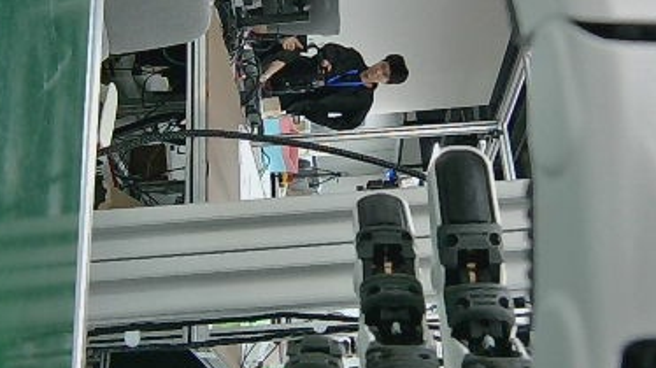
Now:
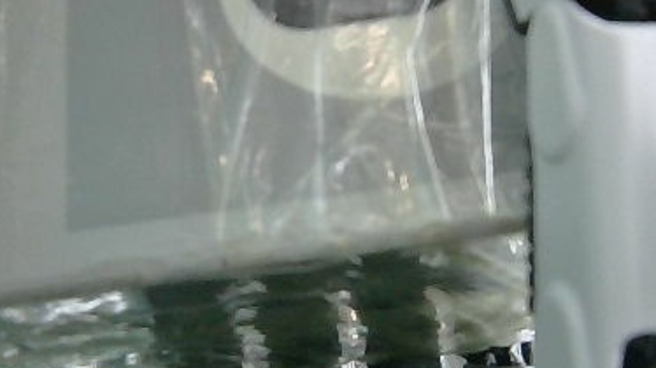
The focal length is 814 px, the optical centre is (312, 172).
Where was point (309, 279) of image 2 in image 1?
out of view
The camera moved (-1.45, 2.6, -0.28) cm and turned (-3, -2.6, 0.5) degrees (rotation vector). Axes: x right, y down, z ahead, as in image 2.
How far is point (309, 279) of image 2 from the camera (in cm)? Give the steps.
Same point in image 1: out of view, so can't triangulate
Depth ~ 11.1 cm
